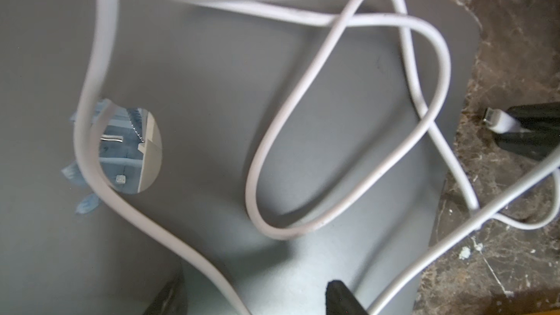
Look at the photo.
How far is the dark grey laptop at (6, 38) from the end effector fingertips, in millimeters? 111
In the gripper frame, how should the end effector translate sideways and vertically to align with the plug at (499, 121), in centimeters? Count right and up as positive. (+14.8, +3.2)
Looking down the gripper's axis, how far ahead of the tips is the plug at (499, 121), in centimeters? 8.3
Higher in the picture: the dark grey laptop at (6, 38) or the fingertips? the dark grey laptop at (6, 38)
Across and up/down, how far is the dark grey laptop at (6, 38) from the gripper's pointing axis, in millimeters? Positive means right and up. (-74, +81)
